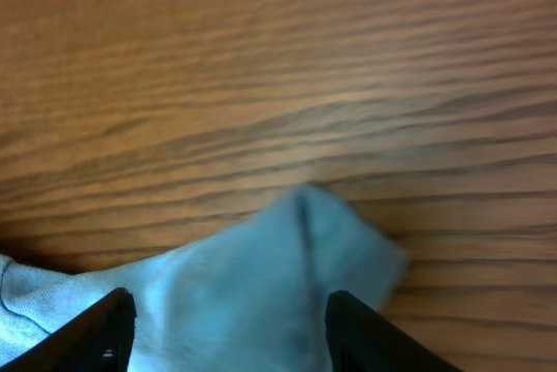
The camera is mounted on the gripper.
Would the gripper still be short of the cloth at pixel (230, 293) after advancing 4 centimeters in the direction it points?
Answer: No
